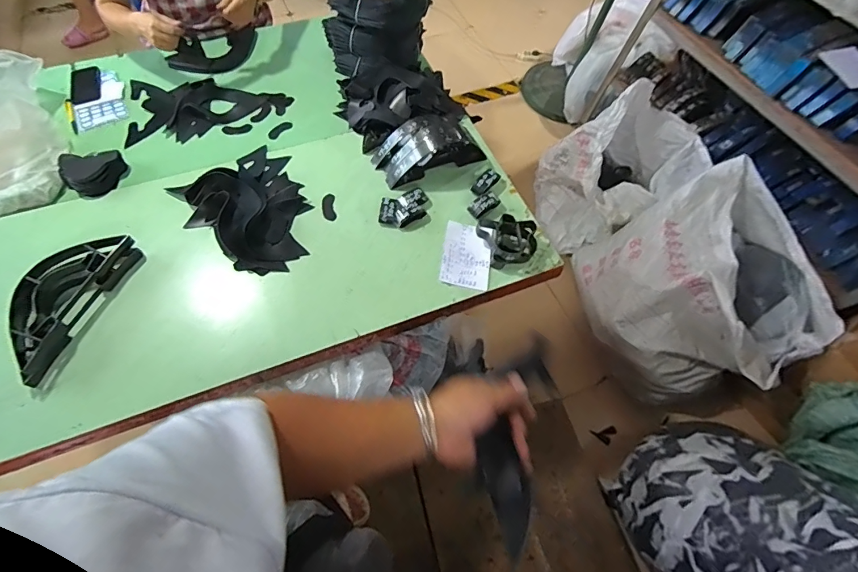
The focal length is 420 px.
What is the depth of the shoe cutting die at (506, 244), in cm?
92.5
